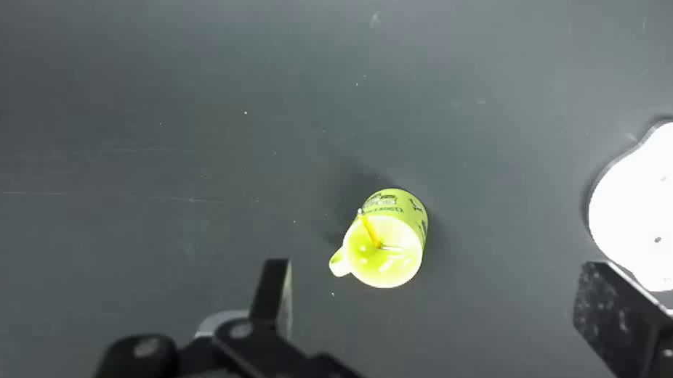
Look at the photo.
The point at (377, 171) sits 64.7 centimetres from the camera.
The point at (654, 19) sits 53.6 centimetres from the camera.
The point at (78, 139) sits 72.6 centimetres from the camera.
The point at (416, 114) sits 61.6 centimetres from the camera.
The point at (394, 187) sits 65.0 centimetres from the camera.
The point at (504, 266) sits 65.4 centimetres from the camera.
